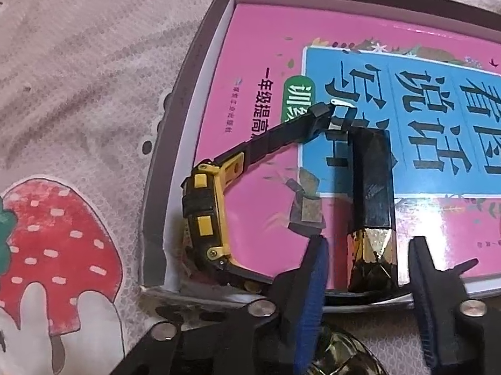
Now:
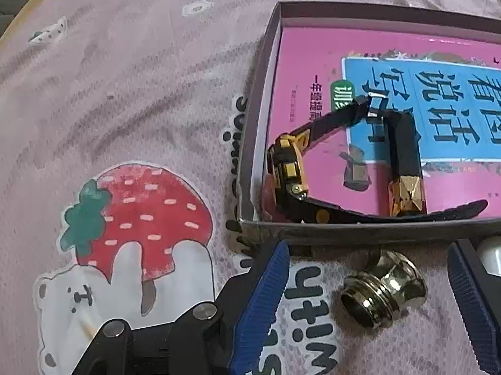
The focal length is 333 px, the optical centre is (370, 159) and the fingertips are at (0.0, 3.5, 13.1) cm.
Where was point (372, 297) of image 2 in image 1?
out of view
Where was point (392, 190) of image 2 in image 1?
[352, 247]
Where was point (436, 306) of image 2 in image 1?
out of view
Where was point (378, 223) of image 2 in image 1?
[329, 306]
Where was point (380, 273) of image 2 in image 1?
[329, 365]
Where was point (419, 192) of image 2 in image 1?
[389, 252]
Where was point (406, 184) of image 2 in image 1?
[372, 240]
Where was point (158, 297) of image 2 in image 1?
[67, 357]
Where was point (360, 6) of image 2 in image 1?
out of view
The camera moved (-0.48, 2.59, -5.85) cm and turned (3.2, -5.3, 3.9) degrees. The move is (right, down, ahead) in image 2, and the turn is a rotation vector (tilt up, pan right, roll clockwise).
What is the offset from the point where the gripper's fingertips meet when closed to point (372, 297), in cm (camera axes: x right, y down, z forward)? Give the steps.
In image 1: out of view, so can't triangulate
Depth: about 15.2 cm
Right of the camera: about 0.1 cm
Down from the camera: about 6.8 cm
From the fingertips = (right, down, depth) - fingertips = (0.1, 6.8, 15.2) - (0.0, 3.5, 13.1) = (0.1, 3.3, 2.1) cm
Between the fingers? no
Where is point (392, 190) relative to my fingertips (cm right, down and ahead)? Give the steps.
In image 1: (352, 247)
Lens distortion: small
Corrected for the turn = (352, 247) rotated by (-3.2, 5.3, -3.9) degrees = (390, 267)
Shift in y = 267 - 190 = 77 px
Pixels from centre = 267 - 159 = 108 px
Depth = (focal length * move down - pixels from centre * move ahead) / shift = (333 * 2.59 - 108 * (-5.85)) / 77 = (862.47 - (-631.8)) / 77 = 1494.27 / 77 = 19.4 cm
Right of the camera = (x - centre x) * depth / focal length = (392 - 370) * 19.4 / 333 = 1.3 cm
Down from the camera = (y - centre y) * depth / focal length = (190 - 159) * 19.4 / 333 = 1.8 cm
From the fingertips = (right, down, depth) - fingertips = (1.3, 1.8, 19.4) - (0.0, 3.5, 13.1) = (1.3, -1.7, 6.3) cm
Between the fingers? no
